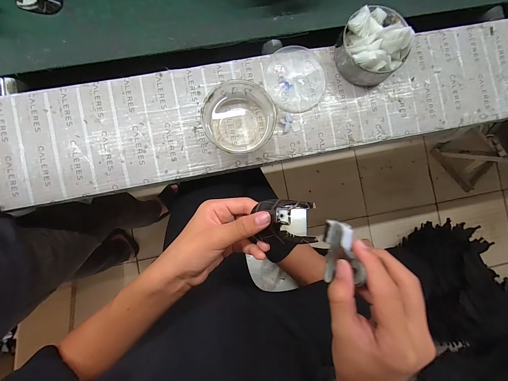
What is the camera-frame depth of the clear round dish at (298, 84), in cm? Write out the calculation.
Edges: (294, 45), (294, 113)
True span parallel to the image plane ≈ 12.7 cm
Span in pixels = 113 - 45 = 68 px
Focal length ≈ 250 px
Depth = focal length × true span / span in pixels = 250 × 12.7 / 68 = 46.7 cm
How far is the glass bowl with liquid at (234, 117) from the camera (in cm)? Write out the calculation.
Edges: (200, 115), (277, 115)
True span parallel to the image plane ≈ 12.9 cm
Span in pixels = 277 - 200 = 77 px
Depth = focal length × true span / span in pixels = 250 × 12.9 / 77 = 41.9 cm
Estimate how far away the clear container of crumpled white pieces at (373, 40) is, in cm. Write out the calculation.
Edges: (373, 5), (373, 86)
True span parallel to the image plane ≈ 14.4 cm
Span in pixels = 86 - 5 = 81 px
Depth = focal length × true span / span in pixels = 250 × 14.4 / 81 = 44.4 cm
